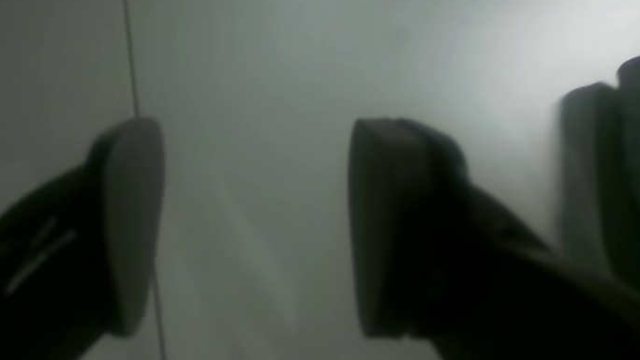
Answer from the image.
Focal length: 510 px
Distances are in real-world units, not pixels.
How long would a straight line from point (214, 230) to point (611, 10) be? ~21.4 cm
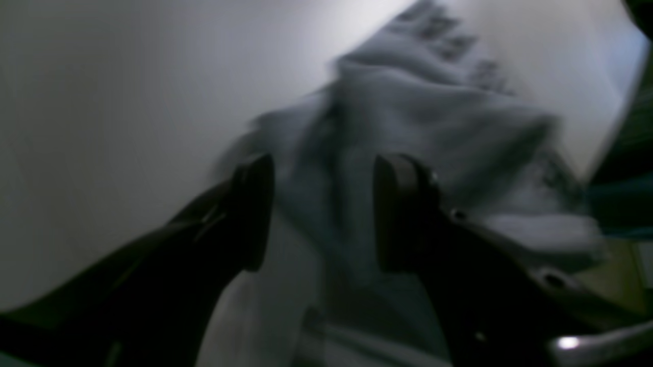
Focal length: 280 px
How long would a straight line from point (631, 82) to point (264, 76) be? ~64.1 cm
